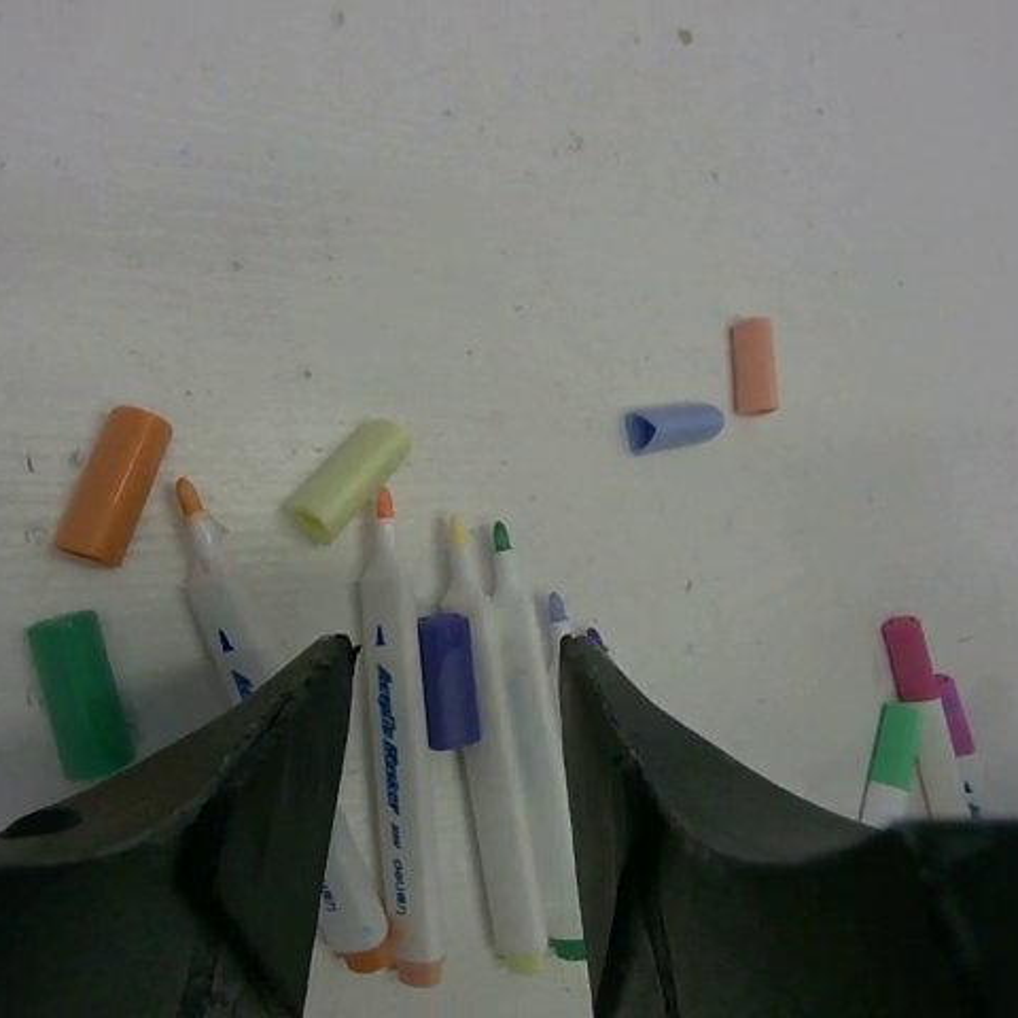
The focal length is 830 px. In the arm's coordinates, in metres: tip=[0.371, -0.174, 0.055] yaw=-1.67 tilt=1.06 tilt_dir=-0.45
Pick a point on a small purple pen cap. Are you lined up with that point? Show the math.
Small purple pen cap: at (444, 635)
Going straight down, the gripper lands at: (368, 644)
Offset right in the image ~ 0.018 m
Offset up in the image ~ 0.002 m
Image right, in the arm's axes = (cos(yaw), sin(yaw)) = (cos(-1.67), sin(-1.67)) = (-0.099, -0.995)
Image up, in the arm's axes = (-sin(yaw), cos(yaw)) = (0.995, -0.099)
Move = offset right * image right + offset up * image up = 0.018 * (-0.099, -0.995) + 0.002 * (0.995, -0.099) = (0.000, -0.018) m
Target = tip + move = (0.371, -0.174) + (0.000, -0.018) = (0.371, -0.192) m
Distance to move = sqrt(0.000**2 + (-0.018)**2) = 0.018 m
Lined up (within 0.02 m)? 0.018 < 0.02, so yes
